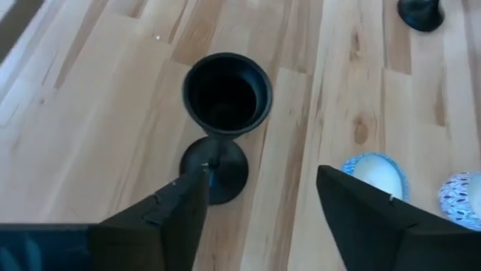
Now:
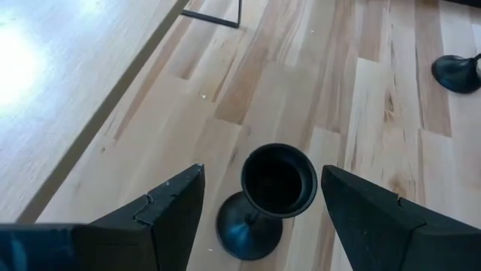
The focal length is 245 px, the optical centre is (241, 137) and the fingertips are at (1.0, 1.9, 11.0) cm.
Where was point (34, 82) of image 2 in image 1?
out of view
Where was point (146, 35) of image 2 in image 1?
out of view
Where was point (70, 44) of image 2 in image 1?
out of view
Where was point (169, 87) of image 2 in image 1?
[116, 27]
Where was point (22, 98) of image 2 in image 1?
out of view
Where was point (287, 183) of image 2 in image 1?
[242, 102]
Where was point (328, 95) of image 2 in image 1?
[293, 33]
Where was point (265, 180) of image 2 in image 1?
[219, 105]
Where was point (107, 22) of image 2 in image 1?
out of view
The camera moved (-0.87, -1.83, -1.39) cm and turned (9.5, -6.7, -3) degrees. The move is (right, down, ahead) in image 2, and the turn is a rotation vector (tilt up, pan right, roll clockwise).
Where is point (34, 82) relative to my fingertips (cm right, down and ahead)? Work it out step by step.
Same point in image 1: out of view, so can't triangulate
Depth ≈ 14.8 cm
Right of the camera ≈ -12.7 cm
Down from the camera ≈ -3.4 cm
From the fingertips = (right, down, depth) − fingertips = (-12.7, -3.4, 14.8) − (1.0, 1.9, 11.0) = (-13.7, -5.3, 3.8) cm
Between the fingers? no
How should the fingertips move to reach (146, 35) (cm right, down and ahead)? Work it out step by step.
Same point in image 1: out of view, so can't triangulate
Depth ≈ 17.2 cm
Right of the camera ≈ -6.8 cm
Down from the camera ≈ -7.3 cm
From the fingertips = (right, down, depth) − fingertips = (-6.8, -7.3, 17.2) − (1.0, 1.9, 11.0) = (-7.8, -9.2, 6.2) cm
Between the fingers? no
